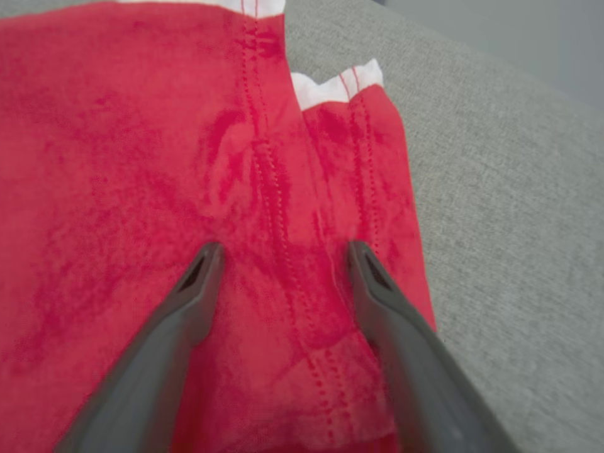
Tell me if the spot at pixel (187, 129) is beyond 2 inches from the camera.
Yes.
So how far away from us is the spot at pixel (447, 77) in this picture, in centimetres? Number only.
16.8
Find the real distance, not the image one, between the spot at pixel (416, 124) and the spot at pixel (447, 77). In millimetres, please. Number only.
43
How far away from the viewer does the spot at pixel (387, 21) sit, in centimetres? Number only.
17.8
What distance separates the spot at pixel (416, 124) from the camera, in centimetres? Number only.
14.9
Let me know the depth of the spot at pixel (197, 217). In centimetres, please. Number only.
10.6
